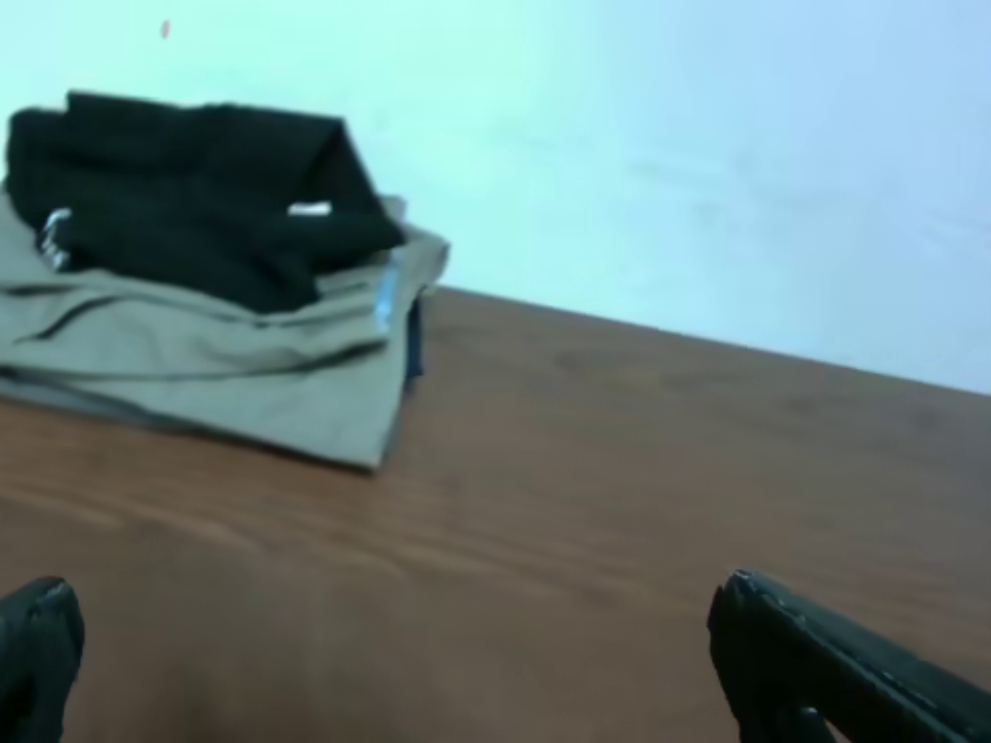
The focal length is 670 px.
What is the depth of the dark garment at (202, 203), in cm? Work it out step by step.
True size ≈ 23.6 cm
Edges: (8, 180), (397, 227)
Apparent size = √((397 - 8)² + (227 - 180)²) = 392 px
Depth = focal length · true size / apparent size = 670 · 23.6 / 392 = 40.3 cm
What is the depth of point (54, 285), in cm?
34.5
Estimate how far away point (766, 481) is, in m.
0.46
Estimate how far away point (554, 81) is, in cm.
51.7
